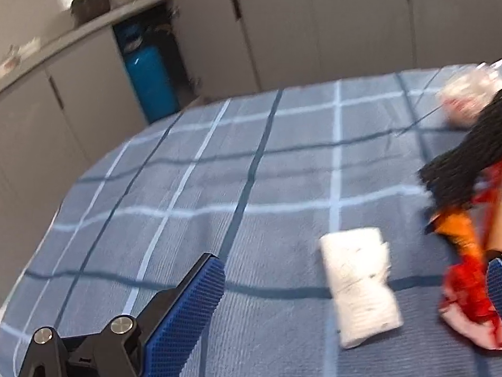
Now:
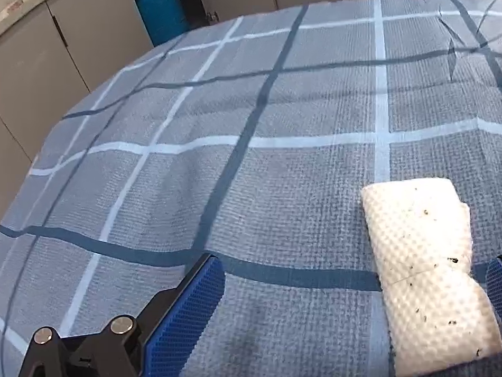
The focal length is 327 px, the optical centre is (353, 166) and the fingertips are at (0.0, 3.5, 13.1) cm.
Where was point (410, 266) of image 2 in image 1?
[346, 281]
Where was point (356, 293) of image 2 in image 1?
[318, 300]
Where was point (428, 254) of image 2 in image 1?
[356, 273]
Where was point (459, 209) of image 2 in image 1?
[381, 246]
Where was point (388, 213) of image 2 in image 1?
[334, 251]
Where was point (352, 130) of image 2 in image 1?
[315, 198]
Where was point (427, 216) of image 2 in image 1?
[359, 251]
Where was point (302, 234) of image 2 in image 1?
[284, 267]
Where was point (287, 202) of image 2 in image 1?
[273, 248]
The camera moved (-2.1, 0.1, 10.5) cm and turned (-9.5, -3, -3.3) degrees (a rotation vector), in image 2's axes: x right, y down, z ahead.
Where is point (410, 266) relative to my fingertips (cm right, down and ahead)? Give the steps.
Match in image 1: (346, 281)
Lens distortion: small
Without the rotation = (346, 281) rotated by (9.5, 3, 3.3) degrees = (358, 223)
Shift in x = 358 - 410 = -52 px
Pixels from centre = 358 - 353 = 5 px
Depth = (focal length · move right - pixels from centre · move ahead) / shift = (327 · (-2.1) - 5 · 10.5) / (-52) = (-686.7 - 52.5) / (-52) = -739.2 / (-52) = 14.2 cm
Right of the camera ≈ 2.6 cm
Down from the camera ≈ 4.5 cm
Offset = (right, down, depth) - fingertips = (2.6, 4.5, 14.2) - (0.0, 3.5, 13.1) = (2.6, 1.0, 1.1) cm
Is that point where the fingertips would close? maybe
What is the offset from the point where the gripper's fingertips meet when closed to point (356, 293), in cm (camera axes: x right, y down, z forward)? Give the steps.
Match in image 1: (318, 300)
Lens distortion: too large to triangulate
Depth by eye ≈ 15.0 cm
Right of the camera ≈ 0.1 cm
Down from the camera ≈ 6.1 cm
Offset = (right, down, depth) - fingertips = (0.1, 6.1, 15.0) - (0.0, 3.5, 13.1) = (0.1, 2.6, 1.9) cm
Is that point where the fingertips would close? no
